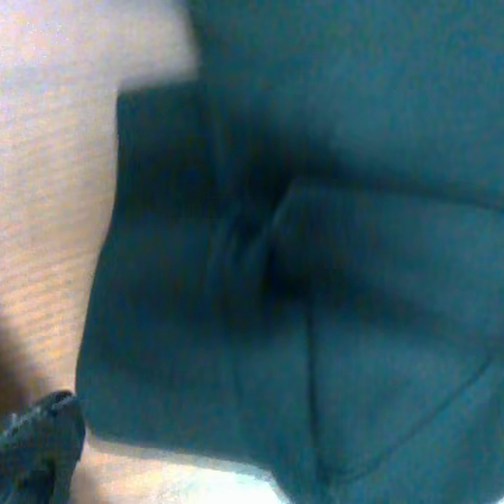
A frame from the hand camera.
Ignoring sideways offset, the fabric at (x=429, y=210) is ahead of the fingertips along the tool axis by 13.2 centimeters.
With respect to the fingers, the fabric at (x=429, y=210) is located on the right.
